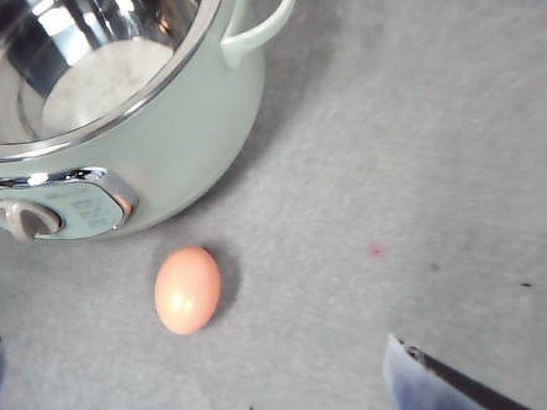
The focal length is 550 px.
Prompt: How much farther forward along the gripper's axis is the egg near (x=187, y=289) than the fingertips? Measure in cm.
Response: approx. 20.1 centimetres

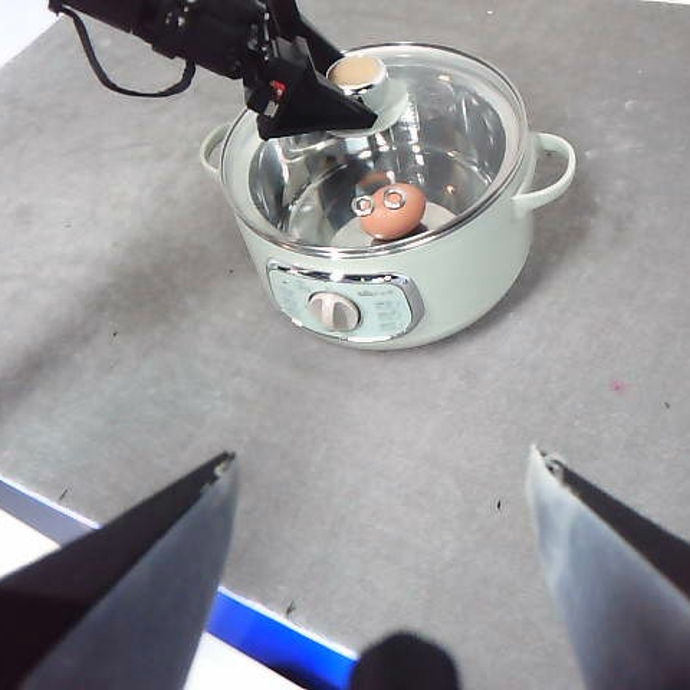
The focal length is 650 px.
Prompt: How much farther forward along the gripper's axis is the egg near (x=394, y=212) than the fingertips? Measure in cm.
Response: approx. 42.4 centimetres

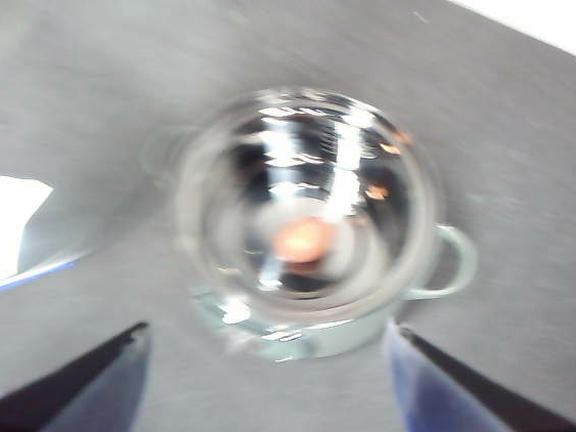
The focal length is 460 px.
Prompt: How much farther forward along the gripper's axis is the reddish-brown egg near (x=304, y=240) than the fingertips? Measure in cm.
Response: approx. 31.1 centimetres

